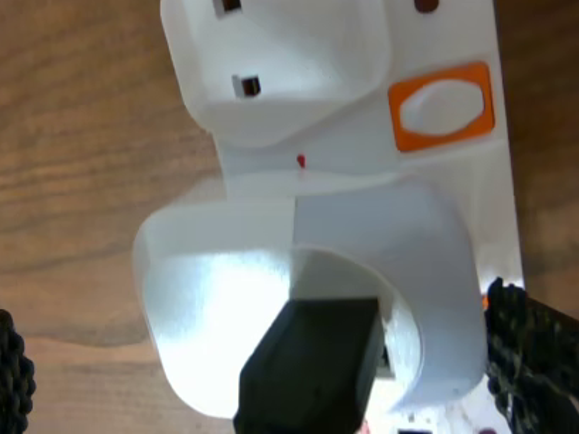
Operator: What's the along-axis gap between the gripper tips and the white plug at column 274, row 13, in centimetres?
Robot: Around 2.9cm to go.
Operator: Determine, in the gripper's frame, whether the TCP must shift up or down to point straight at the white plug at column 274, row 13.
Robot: Shift up.
